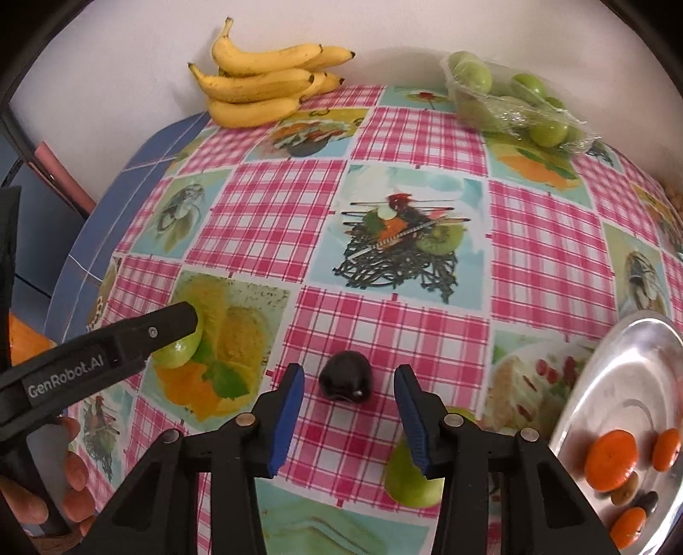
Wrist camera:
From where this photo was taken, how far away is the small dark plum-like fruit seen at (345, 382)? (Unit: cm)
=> approx. 12.3 cm
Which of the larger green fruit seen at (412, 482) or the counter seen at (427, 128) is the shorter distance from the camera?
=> the larger green fruit
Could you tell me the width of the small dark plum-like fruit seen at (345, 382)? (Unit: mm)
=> approx. 28 mm
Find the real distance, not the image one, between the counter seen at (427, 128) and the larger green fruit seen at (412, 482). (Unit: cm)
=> approx. 29.2 cm
